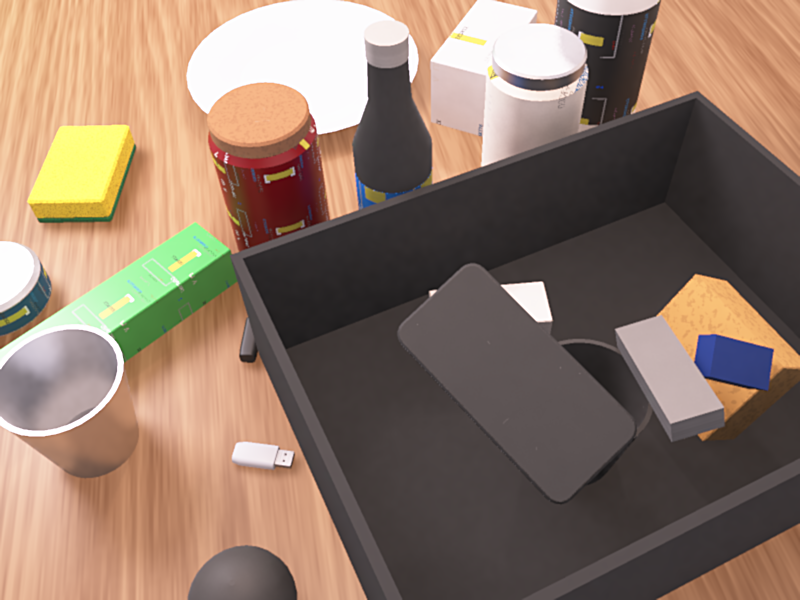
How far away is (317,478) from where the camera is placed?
54.7 cm

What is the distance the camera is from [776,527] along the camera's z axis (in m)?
0.522

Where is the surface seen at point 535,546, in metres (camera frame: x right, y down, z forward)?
(0.091, 0.166, 0.541)

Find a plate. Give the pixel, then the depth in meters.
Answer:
[293, 57], 0.906 meters

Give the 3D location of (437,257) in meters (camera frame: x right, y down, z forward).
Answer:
(0.030, -0.034, 0.652)

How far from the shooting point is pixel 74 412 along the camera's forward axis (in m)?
0.615

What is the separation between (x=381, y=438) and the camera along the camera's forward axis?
59.7 centimetres

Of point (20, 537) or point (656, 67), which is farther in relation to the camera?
point (656, 67)

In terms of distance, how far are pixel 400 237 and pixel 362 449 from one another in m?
0.162

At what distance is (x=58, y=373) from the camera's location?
1.933 feet

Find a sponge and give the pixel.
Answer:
(83, 175)

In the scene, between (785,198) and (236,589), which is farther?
(785,198)

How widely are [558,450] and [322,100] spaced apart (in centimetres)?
50.5

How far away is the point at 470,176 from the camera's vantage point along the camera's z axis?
60.2cm

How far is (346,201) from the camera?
0.762 meters

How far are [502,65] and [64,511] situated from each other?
471 mm

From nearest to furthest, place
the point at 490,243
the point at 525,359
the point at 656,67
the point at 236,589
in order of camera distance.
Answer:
the point at 236,589, the point at 525,359, the point at 490,243, the point at 656,67

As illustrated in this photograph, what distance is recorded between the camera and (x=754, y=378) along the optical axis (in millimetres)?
504

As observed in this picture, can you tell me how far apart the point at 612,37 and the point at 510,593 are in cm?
45.8
